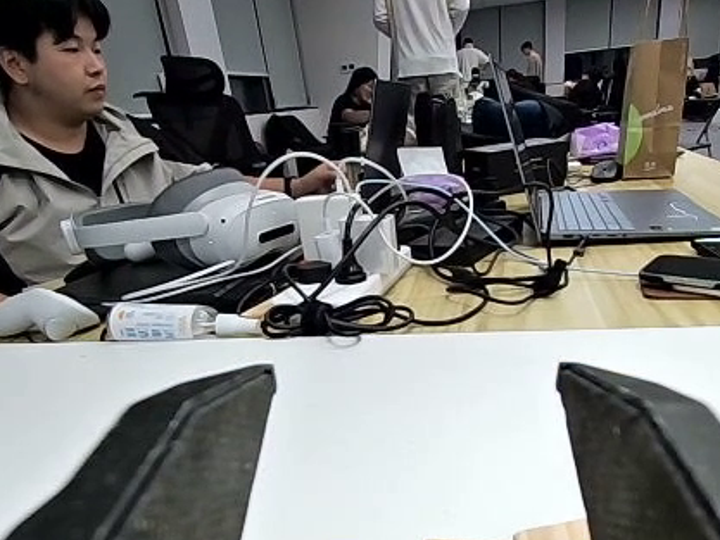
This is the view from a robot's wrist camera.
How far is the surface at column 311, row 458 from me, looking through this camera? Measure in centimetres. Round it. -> about 31 cm
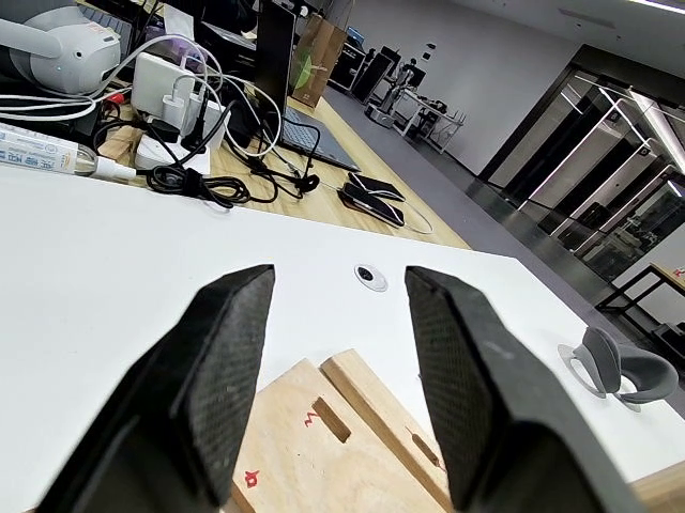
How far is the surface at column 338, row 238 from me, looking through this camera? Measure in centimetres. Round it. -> about 53 cm
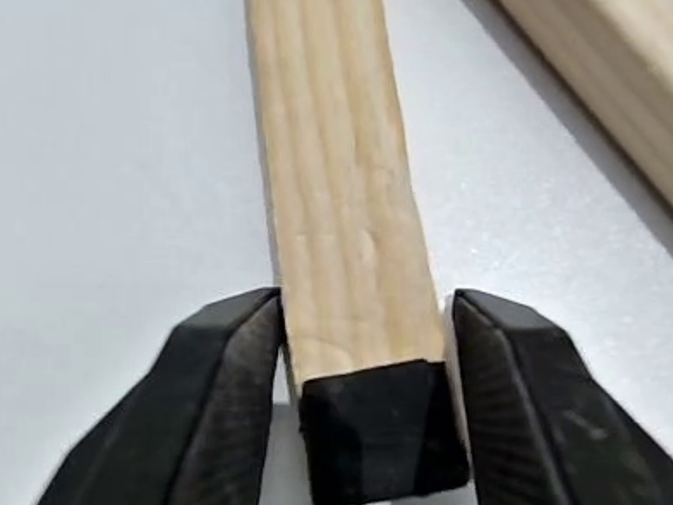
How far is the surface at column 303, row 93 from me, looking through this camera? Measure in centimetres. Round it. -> about 11 cm
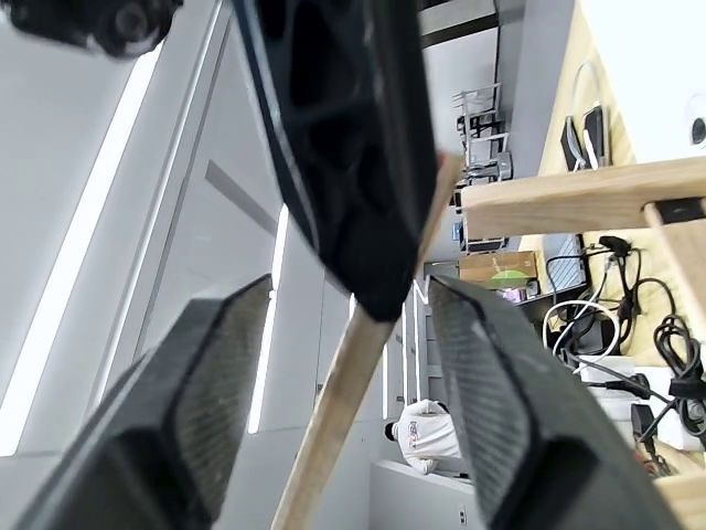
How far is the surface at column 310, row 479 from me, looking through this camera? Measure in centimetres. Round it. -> about 11 cm
